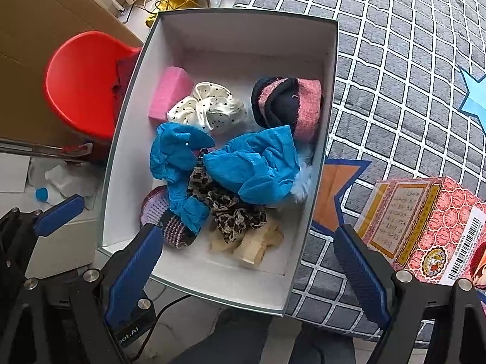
### What's the actual width across the blue cloth located at (256, 166)? Use a full sentence.
The true width of the blue cloth located at (256, 166) is 7.6 centimeters.

### Which of the patterned carton and the blue cloth located at (256, 166) is at the greater distance from the camera? Use a full sentence.
Given the patterned carton and the blue cloth located at (256, 166), the farther one from the lens is the blue cloth.

